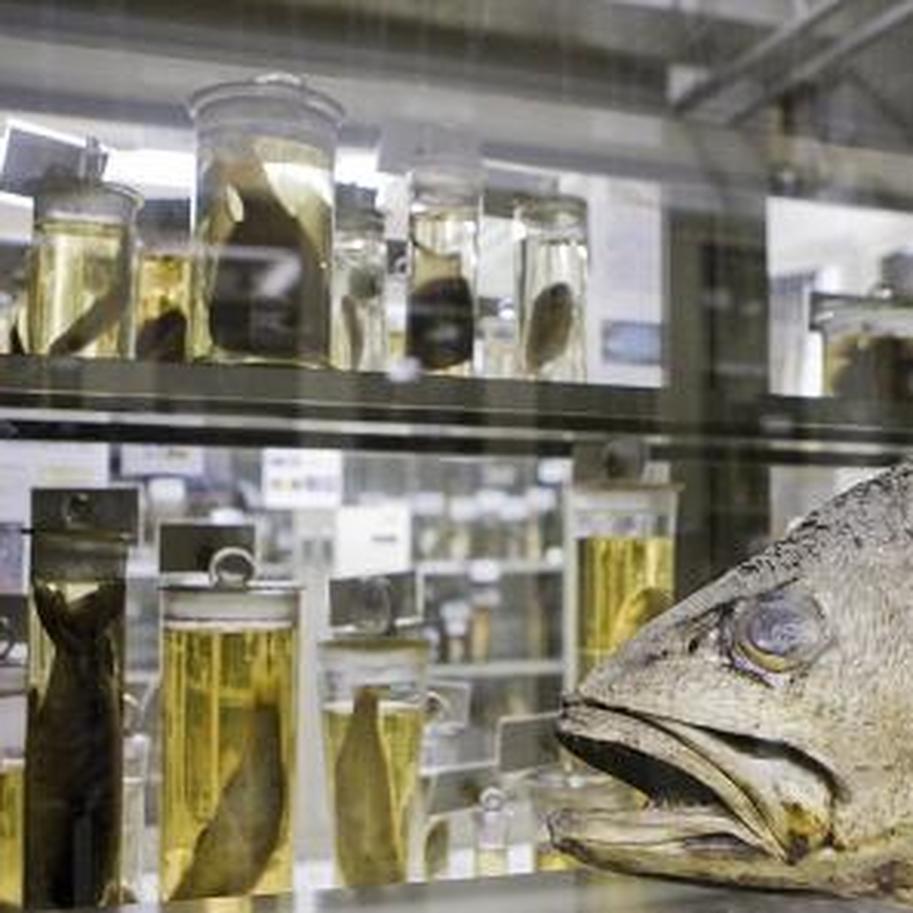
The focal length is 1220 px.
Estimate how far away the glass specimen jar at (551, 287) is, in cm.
138.2
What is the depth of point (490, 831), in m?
1.356
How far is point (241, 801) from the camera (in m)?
1.156
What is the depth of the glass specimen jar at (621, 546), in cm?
142.5
